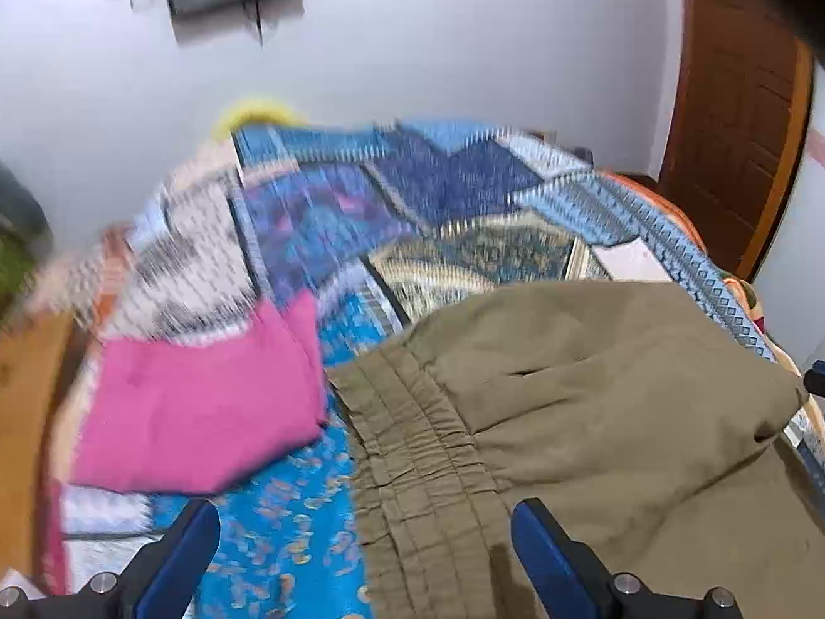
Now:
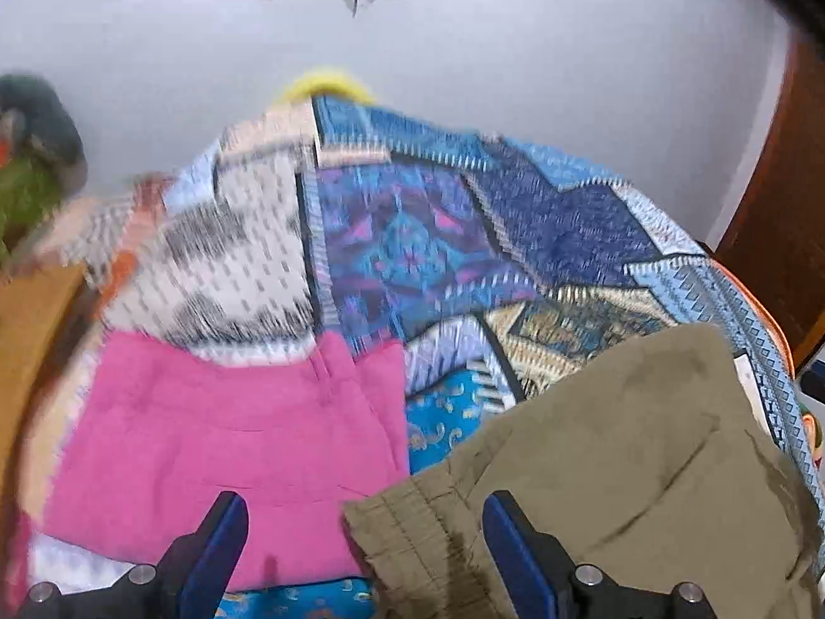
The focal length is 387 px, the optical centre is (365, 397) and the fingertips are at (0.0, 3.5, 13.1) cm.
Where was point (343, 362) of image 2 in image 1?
[271, 314]
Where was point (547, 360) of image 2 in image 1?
[411, 271]
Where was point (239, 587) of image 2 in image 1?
[217, 485]
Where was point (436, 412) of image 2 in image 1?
[337, 328]
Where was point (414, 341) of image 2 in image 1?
[320, 288]
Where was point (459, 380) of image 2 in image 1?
[350, 303]
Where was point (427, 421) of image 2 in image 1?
[332, 335]
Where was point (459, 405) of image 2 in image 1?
[351, 319]
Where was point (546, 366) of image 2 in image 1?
[410, 274]
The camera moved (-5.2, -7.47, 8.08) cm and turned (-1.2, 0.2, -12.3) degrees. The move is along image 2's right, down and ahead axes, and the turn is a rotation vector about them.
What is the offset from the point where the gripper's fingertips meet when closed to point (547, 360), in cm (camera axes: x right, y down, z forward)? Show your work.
Same point in image 1: (411, 271)
Lens distortion: too large to triangulate
Estimated depth ≈ 21.2 cm
Right of the camera ≈ 10.9 cm
Down from the camera ≈ -2.2 cm
Offset = (right, down, depth) − fingertips = (10.9, -2.2, 21.2) − (0.0, 3.5, 13.1) = (10.9, -5.7, 8.1) cm
Would the fingertips close on that exact spot? no
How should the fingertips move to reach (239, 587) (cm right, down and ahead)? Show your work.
Same point in image 1: (217, 485)
Lens distortion: too large to triangulate
Estimated depth ≈ 19.8 cm
Right of the camera ≈ -7.3 cm
Down from the camera ≈ 11.1 cm
Offset = (right, down, depth) − fingertips = (-7.3, 11.1, 19.8) − (0.0, 3.5, 13.1) = (-7.3, 7.6, 6.7) cm
Would the fingertips close on that exact spot? no
